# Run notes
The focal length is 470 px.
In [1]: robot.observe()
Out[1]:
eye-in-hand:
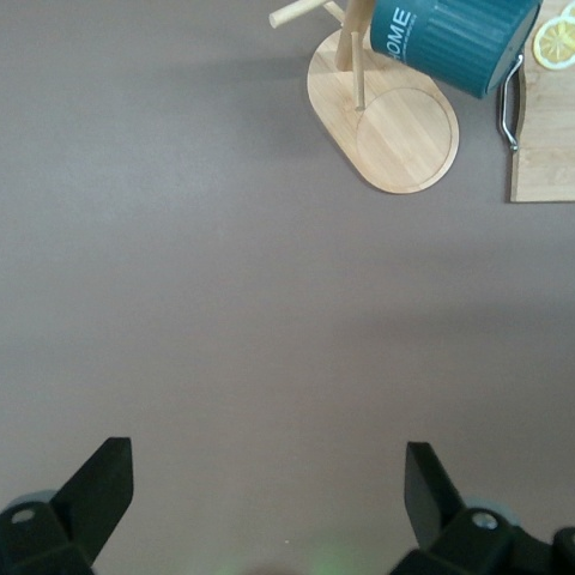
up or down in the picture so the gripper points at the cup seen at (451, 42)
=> up
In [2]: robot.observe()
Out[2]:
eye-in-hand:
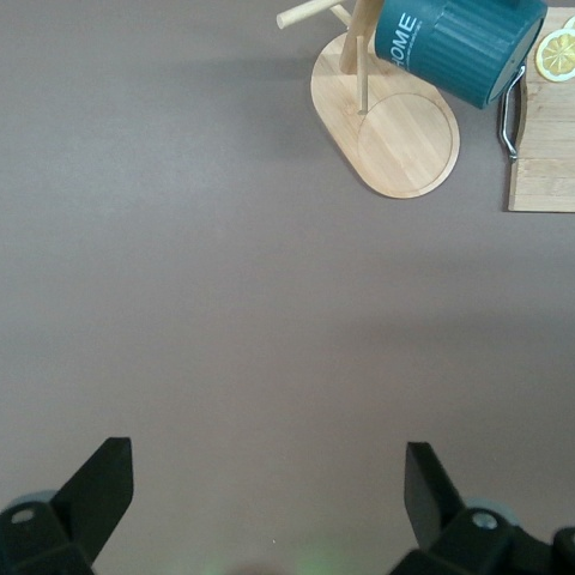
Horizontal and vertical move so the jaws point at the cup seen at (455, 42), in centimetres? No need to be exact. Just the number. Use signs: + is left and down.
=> -12, -22
